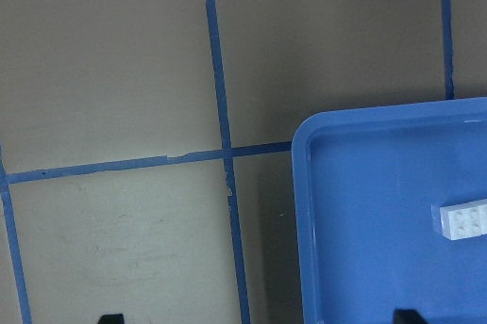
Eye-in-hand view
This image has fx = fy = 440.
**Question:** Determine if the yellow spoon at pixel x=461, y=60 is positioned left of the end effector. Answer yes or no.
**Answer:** Not in the image.

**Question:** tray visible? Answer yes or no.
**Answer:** Yes.

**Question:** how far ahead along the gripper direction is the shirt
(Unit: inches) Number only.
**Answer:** Not found.

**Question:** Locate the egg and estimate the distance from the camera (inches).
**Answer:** Egg not found.

